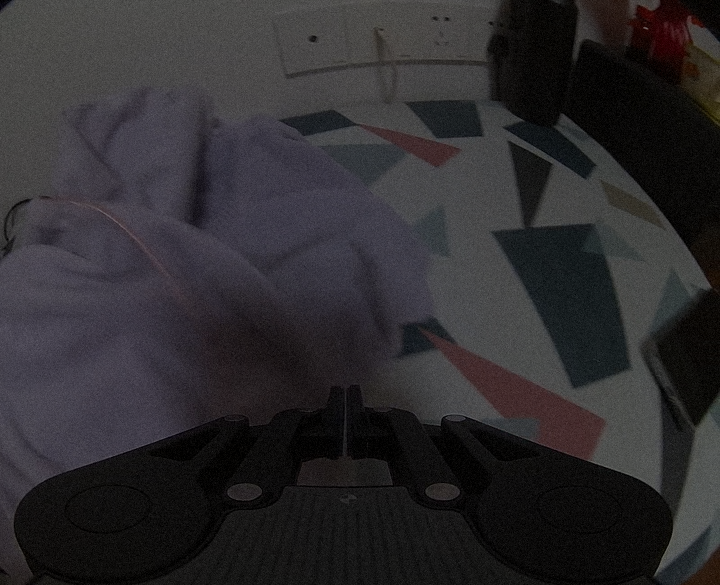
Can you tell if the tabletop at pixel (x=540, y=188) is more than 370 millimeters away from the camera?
no
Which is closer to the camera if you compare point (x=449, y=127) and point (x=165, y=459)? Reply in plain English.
Point (x=165, y=459).
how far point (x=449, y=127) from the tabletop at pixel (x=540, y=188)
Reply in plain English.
approx 142 millimeters
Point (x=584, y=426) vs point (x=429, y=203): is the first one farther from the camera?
no
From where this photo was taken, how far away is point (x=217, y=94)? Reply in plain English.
363 millimeters, roughly.
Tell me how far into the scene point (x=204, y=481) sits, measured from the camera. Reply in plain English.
Somewhere near 62 millimeters.
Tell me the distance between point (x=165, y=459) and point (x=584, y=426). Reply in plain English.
I'd say 219 millimeters.
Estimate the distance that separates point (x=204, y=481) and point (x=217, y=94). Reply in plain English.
My estimate is 470 millimeters.
